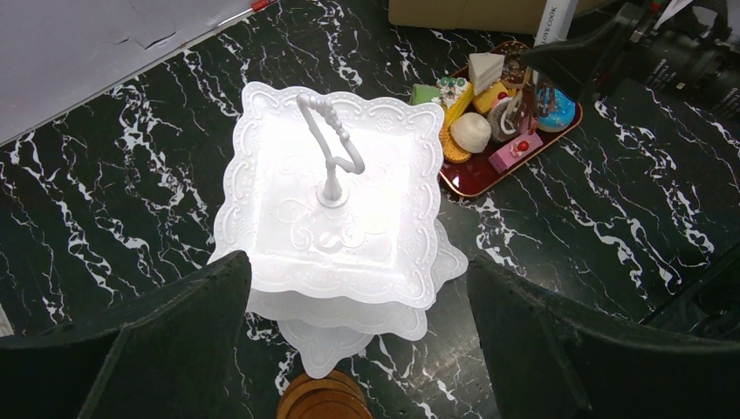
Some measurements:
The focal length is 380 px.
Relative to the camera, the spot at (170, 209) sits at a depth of 20.4 inches.
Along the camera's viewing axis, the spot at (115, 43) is 21.2 inches out.
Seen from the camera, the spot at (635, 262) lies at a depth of 20.4 inches.
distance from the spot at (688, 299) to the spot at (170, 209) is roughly 28.3 inches
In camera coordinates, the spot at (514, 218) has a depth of 20.8 inches.
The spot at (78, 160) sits 21.0 inches from the camera.
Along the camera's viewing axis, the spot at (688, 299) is 20.0 inches out.
